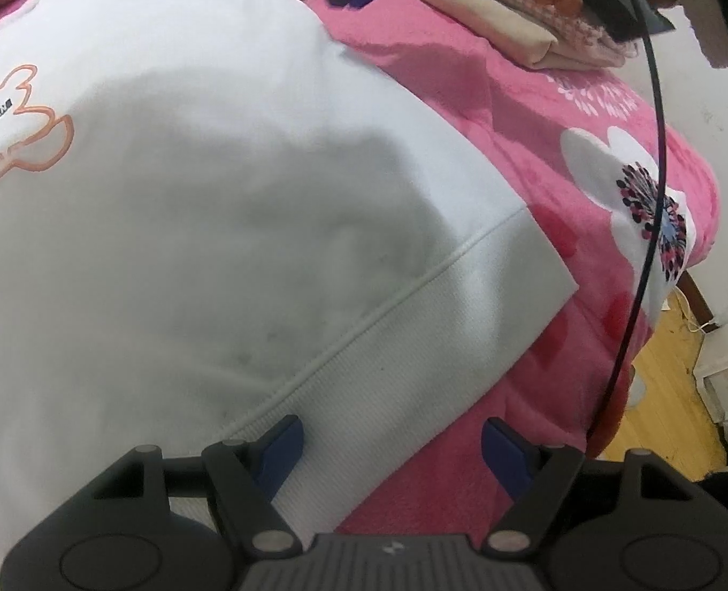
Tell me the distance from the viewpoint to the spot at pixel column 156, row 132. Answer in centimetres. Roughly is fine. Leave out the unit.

20

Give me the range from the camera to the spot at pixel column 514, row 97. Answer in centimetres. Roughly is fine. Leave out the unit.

31

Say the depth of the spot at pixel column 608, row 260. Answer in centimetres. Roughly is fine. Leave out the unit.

24

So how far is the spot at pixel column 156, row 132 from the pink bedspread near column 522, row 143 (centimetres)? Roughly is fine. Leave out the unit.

25

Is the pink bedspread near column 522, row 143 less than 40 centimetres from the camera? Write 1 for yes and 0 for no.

1

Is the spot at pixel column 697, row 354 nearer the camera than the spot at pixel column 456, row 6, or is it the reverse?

spot at pixel column 456, row 6

